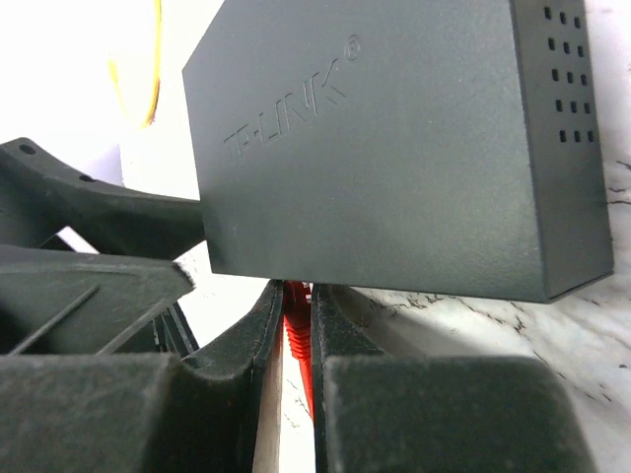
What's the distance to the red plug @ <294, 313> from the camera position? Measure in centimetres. 14.5 centimetres
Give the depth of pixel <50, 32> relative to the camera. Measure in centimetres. 47.3 centimetres
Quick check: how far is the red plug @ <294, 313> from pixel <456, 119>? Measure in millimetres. 100 millimetres
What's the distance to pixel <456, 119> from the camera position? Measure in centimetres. 6.3 centimetres
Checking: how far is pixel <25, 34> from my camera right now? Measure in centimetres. 46.2 centimetres
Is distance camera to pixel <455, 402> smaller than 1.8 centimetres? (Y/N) N
